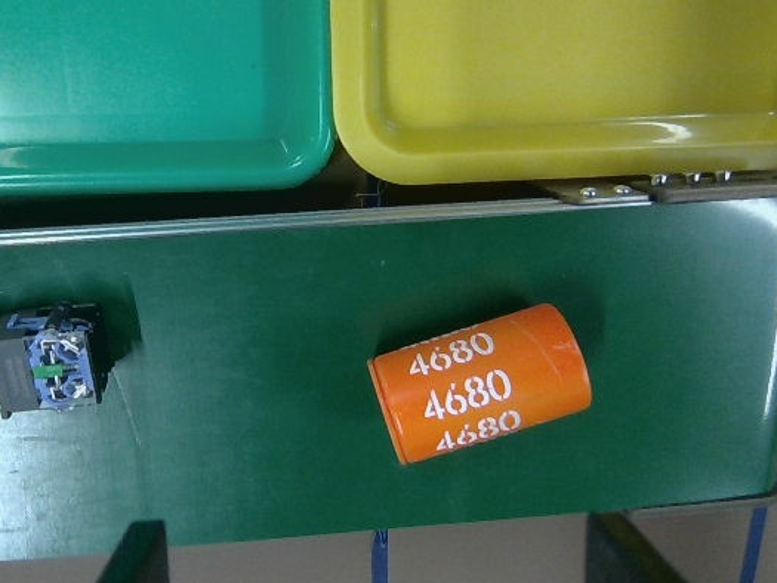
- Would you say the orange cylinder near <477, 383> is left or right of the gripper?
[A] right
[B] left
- A
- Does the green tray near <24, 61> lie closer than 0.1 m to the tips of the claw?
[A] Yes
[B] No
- B
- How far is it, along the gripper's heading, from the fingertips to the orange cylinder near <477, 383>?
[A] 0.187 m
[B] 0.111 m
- B
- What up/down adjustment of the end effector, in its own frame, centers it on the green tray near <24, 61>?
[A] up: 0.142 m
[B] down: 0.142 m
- A
